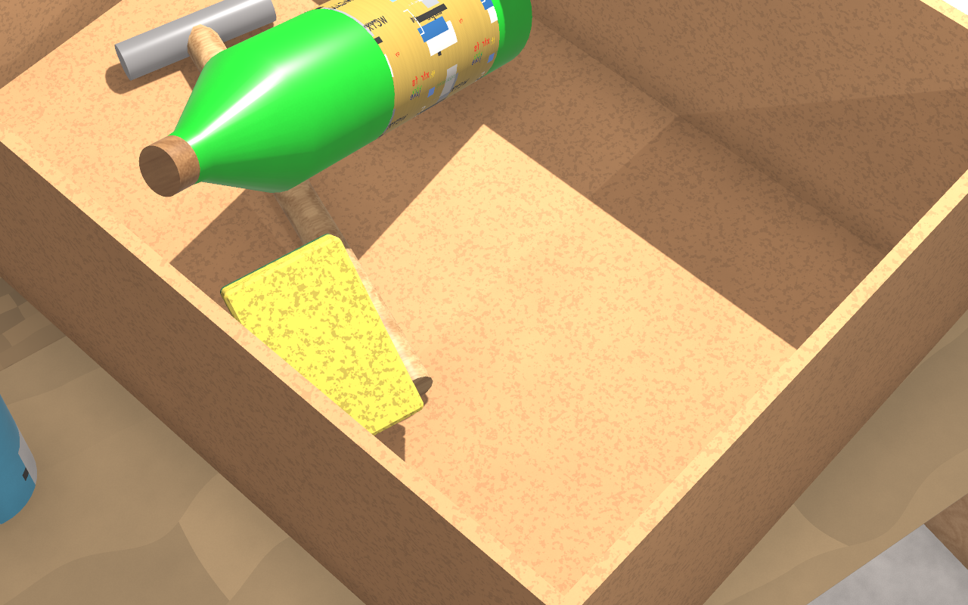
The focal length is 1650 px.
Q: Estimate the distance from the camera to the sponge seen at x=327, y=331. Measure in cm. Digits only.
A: 93.0
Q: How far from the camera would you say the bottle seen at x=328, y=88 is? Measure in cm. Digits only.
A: 93.7
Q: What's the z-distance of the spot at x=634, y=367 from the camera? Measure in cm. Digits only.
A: 101.2
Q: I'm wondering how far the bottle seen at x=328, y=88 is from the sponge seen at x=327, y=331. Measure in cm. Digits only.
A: 13.9
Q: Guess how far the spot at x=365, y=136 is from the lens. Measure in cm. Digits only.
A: 98.0
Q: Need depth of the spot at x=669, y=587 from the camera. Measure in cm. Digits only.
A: 82.7
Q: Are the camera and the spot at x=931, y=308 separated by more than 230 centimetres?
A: no
